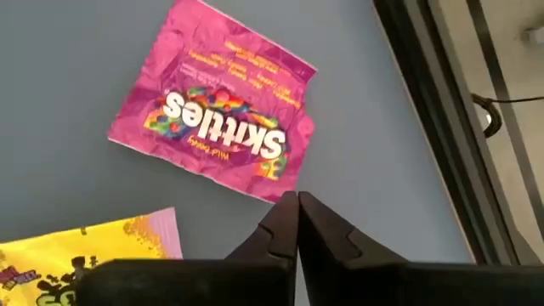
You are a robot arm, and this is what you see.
In the camera's picture, would you move the gripper up or down to point at the yellow packet at 81,256?
down

Under 90 mm from my fingertips to the magenta packet at 217,131? Yes or no?
Yes

At what distance from the camera does the yellow packet at 81,256 appear? (Unit: mm) Just the number.
112

How far do the fingertips need to slide left or right to match up with the yellow packet at 81,256? (Unit: mm) Just the number. Use signs: + is right.
-90

